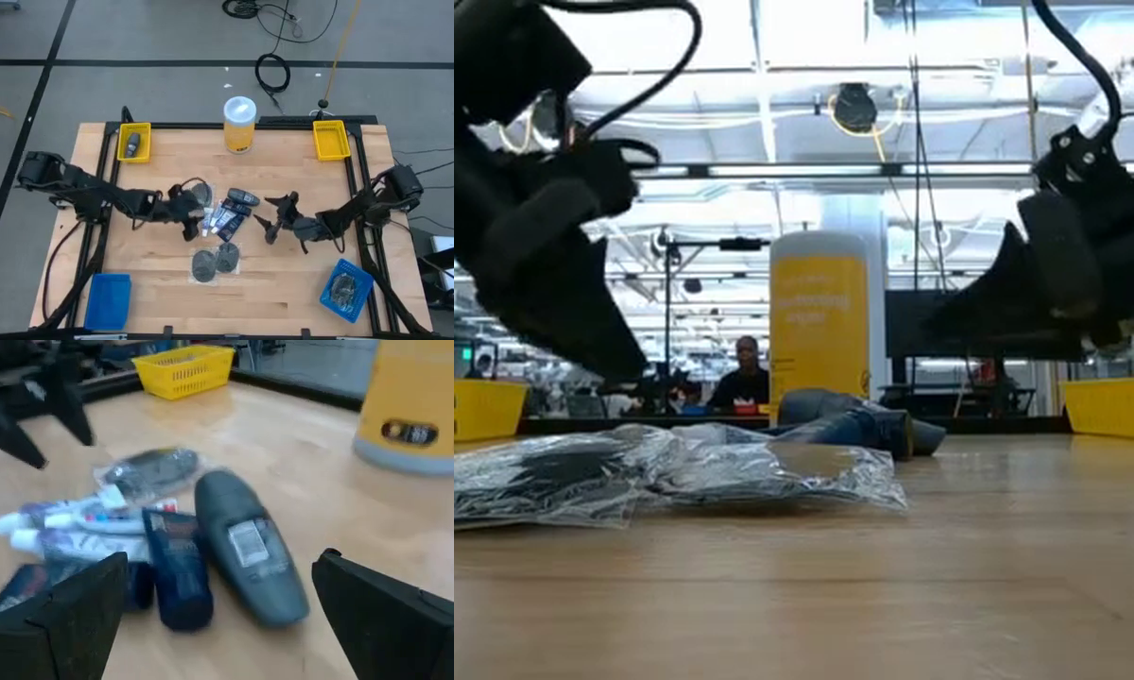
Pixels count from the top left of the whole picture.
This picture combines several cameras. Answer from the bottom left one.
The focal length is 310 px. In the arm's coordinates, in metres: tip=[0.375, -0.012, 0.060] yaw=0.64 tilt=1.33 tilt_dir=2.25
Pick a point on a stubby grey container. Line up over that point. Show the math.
Stubby grey container: pixel (250, 562)
Going straight down, the gripper lands at: (229, 668)
Error right in the image ≈ 0.017 m
Error up in the image ≈ 0.043 m
Image right, in the arm's axes = (cos(yaw), sin(yaw)) = (cos(0.64), sin(0.64)) = (0.802, 0.597)
Image up, in the arm's axes = (-sin(yaw), cos(yaw)) = (-0.597, 0.802)
Move = error right * image right + error up * image up = 0.017 * (0.802, 0.597) + 0.043 * (-0.597, 0.802) = (-0.012, 0.045) m
Target = tip + move = (0.375, -0.012) + (-0.012, 0.045) = (0.363, 0.033) m
Length of the move = sqrt((-0.012)^2 + 0.045^2) = 0.047 m
Lined up before the move (within 0.02 m)? 0.047 >= 0.02, so no
